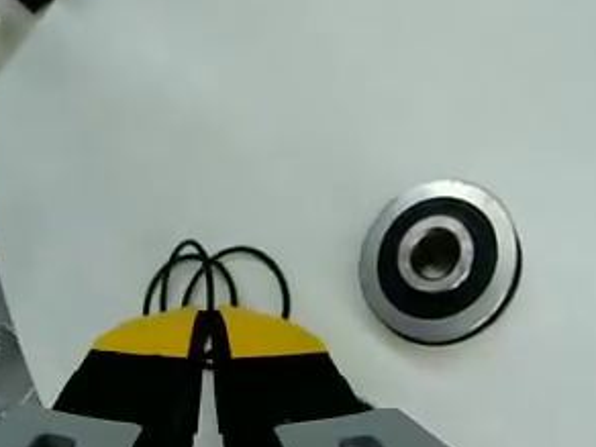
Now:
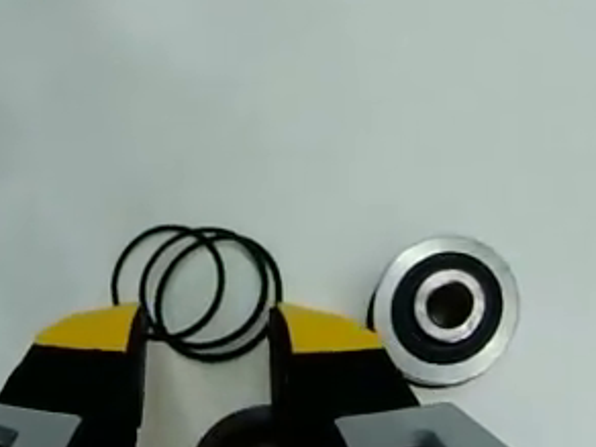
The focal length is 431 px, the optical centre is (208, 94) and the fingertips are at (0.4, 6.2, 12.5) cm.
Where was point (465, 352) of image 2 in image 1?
[463, 300]
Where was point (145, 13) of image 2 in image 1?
[130, 64]
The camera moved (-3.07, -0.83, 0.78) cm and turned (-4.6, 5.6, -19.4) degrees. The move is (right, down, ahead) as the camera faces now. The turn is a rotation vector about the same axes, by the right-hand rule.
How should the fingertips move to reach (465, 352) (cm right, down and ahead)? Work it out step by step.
Match in image 1: (463, 300)
Lens distortion: too large to triangulate
Depth ≈ 7.9 cm
Right of the camera ≈ 6.4 cm
Down from the camera ≈ 6.4 cm
Offset = (right, down, depth) − fingertips = (6.4, 6.4, 7.9) − (0.4, 6.2, 12.5) = (6.0, 0.2, -4.6) cm
Between the fingers? no
